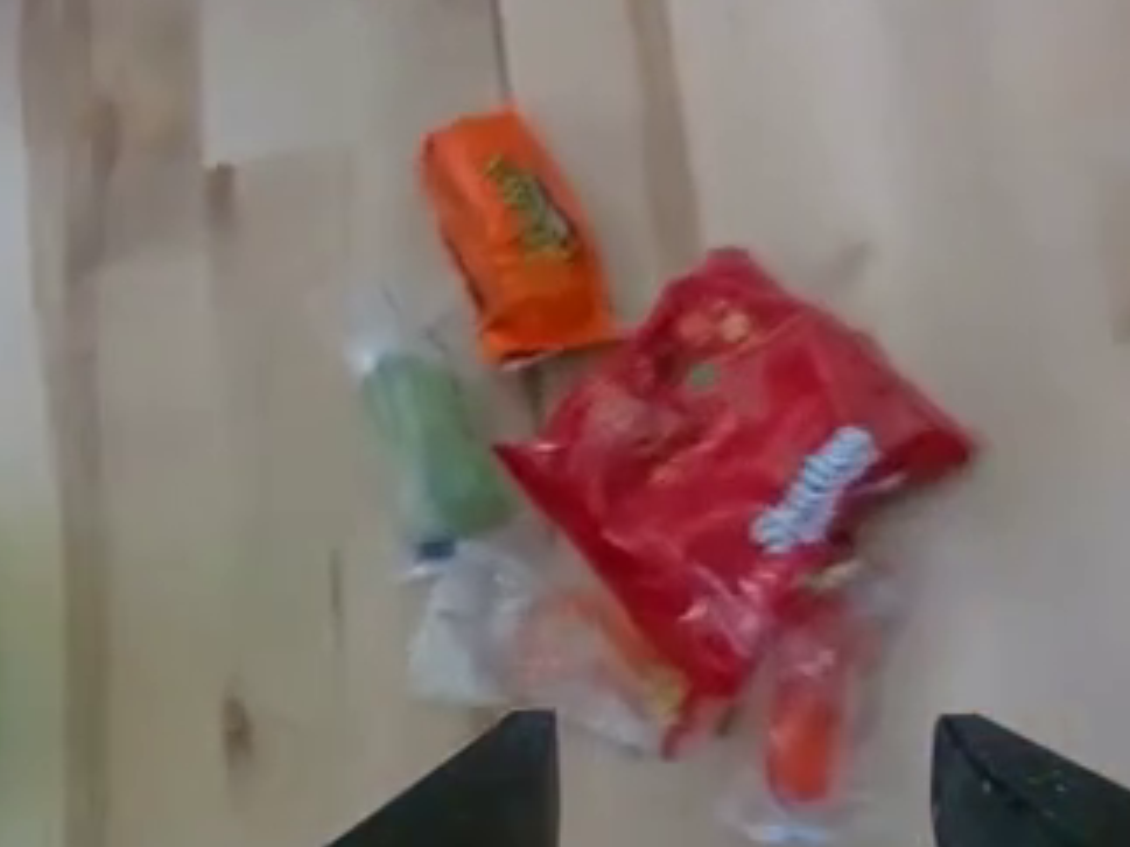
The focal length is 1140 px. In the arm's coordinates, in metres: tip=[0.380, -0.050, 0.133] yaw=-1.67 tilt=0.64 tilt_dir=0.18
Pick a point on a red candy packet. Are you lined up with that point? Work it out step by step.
Red candy packet: pixel (743, 432)
Where the gripper would land if lowered vertically: (830, 819)
Error right in the image ~ -0.014 m
Error up in the image ~ 0.079 m
Image right, in the arm's axes = (cos(yaw), sin(yaw)) = (cos(-1.67), sin(-1.67)) = (-0.099, -0.995)
Image up, in the arm's axes = (-sin(yaw), cos(yaw)) = (0.995, -0.099)
Move = error right * image right + error up * image up = -0.014 * (-0.099, -0.995) + 0.079 * (0.995, -0.099) = (0.080, 0.006) m
Goal = tip + move = (0.380, -0.050) + (0.080, 0.006) = (0.460, -0.044) m
Length of the move = sqrt(0.080**2 + 0.006**2) = 0.080 m
Lined up (within 0.02 m)? 0.080 >= 0.02, so no
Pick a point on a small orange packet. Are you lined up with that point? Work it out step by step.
Small orange packet: pixel (509, 215)
Where the gripper would land if lowered vertically: (830, 819)
Error right in the image ~ -0.067 m
Error up in the image ~ 0.138 m
Image right, in the arm's axes = (cos(yaw), sin(yaw)) = (cos(-1.67), sin(-1.67)) = (-0.099, -0.995)
Image up, in the arm's axes = (-sin(yaw), cos(yaw)) = (0.995, -0.099)
Move = error right * image right + error up * image up = -0.067 * (-0.099, -0.995) + 0.138 * (0.995, -0.099) = (0.144, 0.053) m
Goal = tip + move = (0.380, -0.050) + (0.144, 0.053) = (0.524, 0.003) m
Length of the move = sqrt(0.144**2 + 0.053**2) = 0.153 m
Lined up (within 0.02 m)? 0.153 >= 0.02, so no
